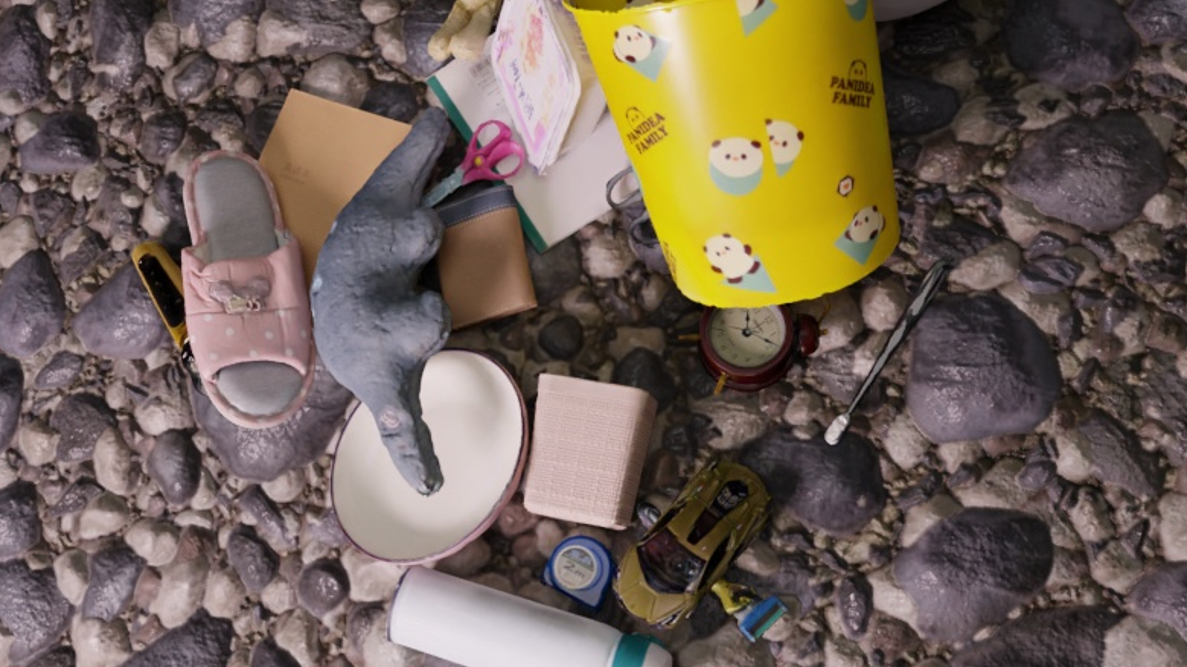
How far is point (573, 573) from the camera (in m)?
1.133
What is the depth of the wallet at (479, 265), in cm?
123.1
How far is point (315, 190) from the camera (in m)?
1.294
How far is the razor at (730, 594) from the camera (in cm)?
112.5
